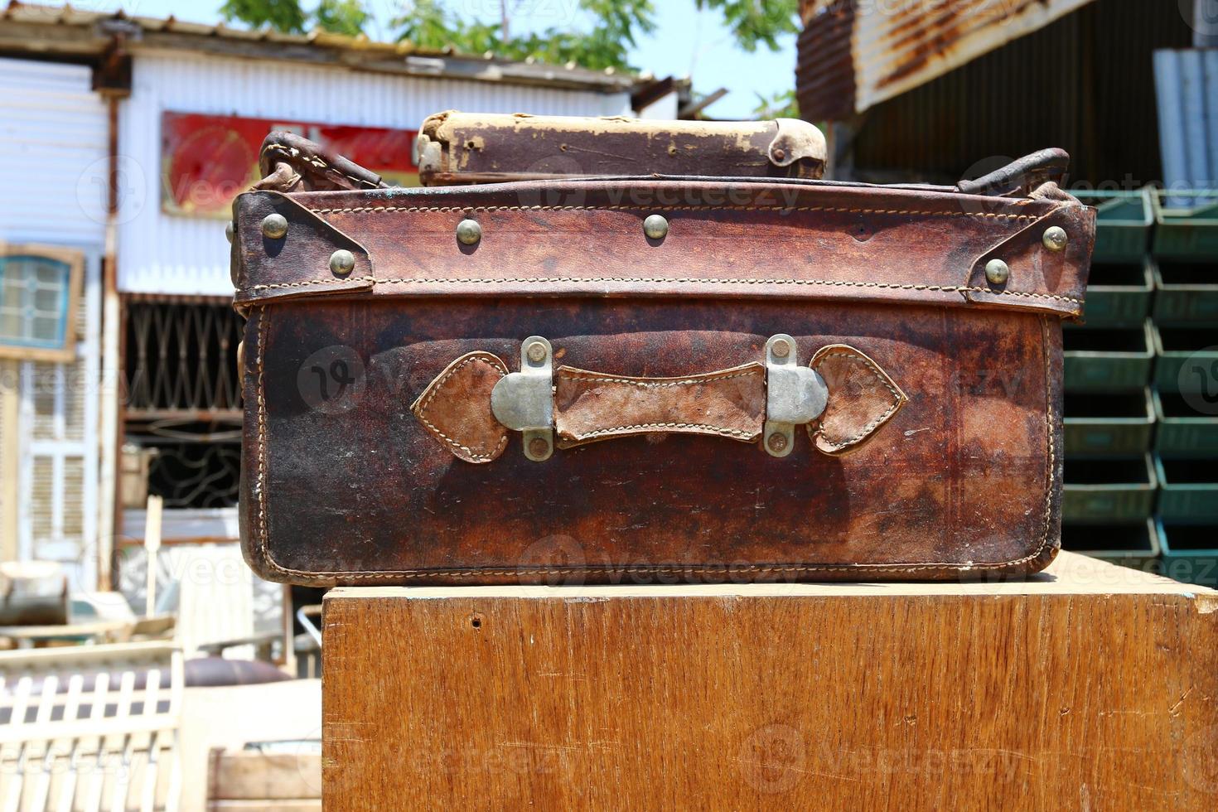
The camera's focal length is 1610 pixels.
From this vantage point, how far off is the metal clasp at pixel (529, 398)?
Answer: 33.8 in.
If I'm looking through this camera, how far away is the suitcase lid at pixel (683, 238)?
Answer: 34.6 in.
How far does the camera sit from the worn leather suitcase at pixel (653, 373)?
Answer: 34.3 in.
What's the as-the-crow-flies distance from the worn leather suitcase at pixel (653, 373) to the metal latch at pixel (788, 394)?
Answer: 2.9 in.
